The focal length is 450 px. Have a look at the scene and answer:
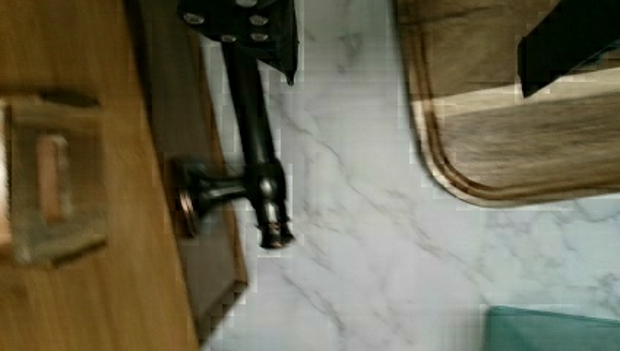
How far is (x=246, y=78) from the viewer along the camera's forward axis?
283 mm

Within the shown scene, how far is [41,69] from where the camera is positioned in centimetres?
24.8

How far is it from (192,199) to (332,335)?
7.17 inches

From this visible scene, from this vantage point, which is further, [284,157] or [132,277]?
[284,157]

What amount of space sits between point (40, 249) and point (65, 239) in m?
0.018

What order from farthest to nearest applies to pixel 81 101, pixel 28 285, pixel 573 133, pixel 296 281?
pixel 296 281 → pixel 573 133 → pixel 28 285 → pixel 81 101

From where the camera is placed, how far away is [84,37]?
24.4 centimetres

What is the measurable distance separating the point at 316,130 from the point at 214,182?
10.8cm

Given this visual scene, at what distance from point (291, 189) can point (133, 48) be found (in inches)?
6.75

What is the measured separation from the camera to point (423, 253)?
368 millimetres

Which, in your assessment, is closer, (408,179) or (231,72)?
(231,72)

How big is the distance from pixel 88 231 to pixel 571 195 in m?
0.328

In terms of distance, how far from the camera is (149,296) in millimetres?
254

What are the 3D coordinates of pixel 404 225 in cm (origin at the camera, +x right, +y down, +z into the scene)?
(7.1, 4.5, 36.8)

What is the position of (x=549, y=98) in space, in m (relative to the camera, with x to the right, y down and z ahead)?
(0.173, -0.054, 0.336)

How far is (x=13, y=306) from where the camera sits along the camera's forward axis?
26.2 centimetres

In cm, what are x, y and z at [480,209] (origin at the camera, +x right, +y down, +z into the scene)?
(13.1, 3.1, 36.1)

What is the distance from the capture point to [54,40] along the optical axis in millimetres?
246

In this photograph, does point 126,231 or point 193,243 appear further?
point 193,243

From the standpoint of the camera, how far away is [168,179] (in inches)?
10.32

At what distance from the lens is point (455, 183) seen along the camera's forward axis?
347mm

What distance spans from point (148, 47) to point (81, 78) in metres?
0.041

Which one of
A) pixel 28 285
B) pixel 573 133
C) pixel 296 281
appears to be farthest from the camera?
pixel 296 281
